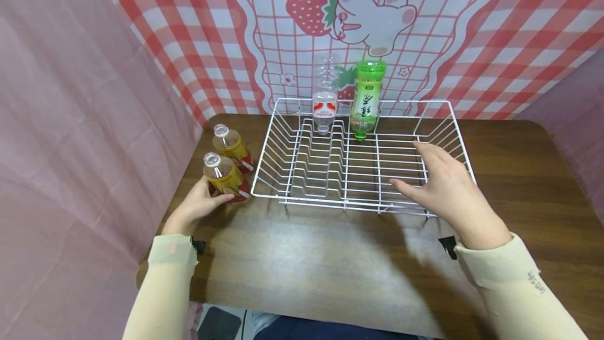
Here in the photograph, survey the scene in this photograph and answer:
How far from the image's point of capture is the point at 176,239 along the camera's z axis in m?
0.424

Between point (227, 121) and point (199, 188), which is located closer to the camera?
point (199, 188)

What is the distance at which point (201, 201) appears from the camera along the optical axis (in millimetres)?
468

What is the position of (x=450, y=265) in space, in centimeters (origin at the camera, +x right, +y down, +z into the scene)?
(31.8, 22.1, 47.4)

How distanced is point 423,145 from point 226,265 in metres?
0.480

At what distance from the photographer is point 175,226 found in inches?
17.41

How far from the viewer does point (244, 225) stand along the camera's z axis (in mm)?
558

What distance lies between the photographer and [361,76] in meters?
0.522

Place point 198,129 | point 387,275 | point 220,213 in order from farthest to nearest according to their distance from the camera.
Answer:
point 198,129
point 220,213
point 387,275

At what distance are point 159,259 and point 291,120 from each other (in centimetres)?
52.6

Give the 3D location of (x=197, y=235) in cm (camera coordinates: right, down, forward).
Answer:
(-24.3, 17.9, 55.7)

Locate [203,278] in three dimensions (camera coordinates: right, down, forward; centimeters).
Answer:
(-20.1, 26.2, 49.7)

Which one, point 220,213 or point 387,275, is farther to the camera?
point 220,213

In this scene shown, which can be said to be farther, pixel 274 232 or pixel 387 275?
pixel 274 232

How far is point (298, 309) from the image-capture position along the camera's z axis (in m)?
0.456

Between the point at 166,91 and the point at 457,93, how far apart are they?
29.28 inches

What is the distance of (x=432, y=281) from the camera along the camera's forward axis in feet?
1.513

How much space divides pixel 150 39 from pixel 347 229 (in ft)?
2.085

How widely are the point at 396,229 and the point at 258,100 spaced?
0.552m

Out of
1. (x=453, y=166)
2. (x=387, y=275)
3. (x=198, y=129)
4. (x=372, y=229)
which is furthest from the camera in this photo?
(x=198, y=129)

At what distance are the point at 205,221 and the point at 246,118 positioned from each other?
1.307 ft

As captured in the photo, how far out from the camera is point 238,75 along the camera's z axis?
24.67 inches

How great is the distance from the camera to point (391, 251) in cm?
50.1
